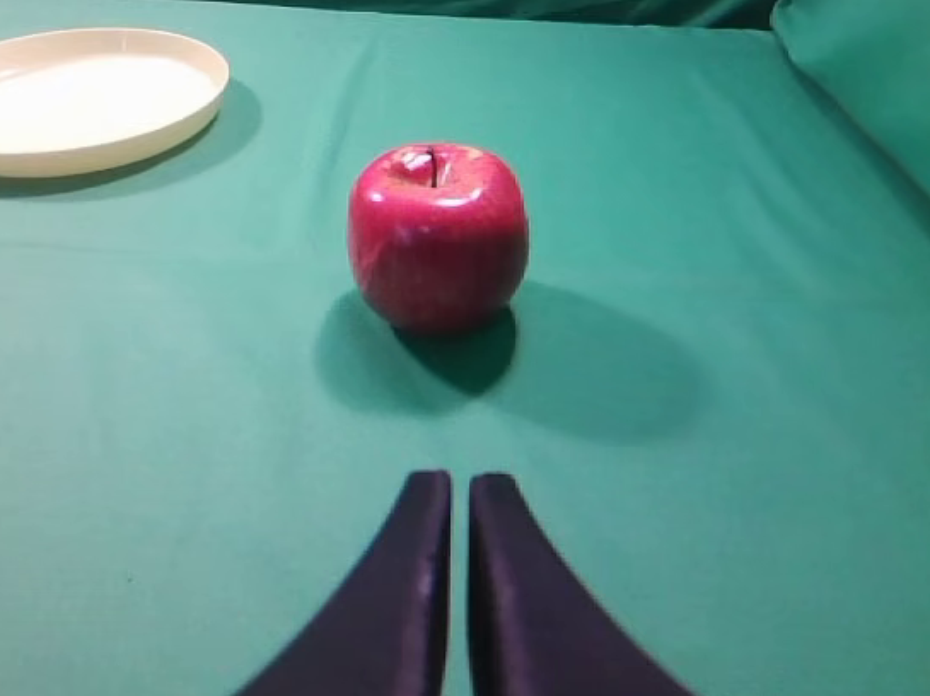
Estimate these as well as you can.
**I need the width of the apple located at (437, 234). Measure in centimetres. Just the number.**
6.1

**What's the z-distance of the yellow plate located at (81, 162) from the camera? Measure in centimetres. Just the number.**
46.4

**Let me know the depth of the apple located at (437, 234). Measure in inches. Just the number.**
13.1

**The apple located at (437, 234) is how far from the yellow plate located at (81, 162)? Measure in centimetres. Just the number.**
21.1

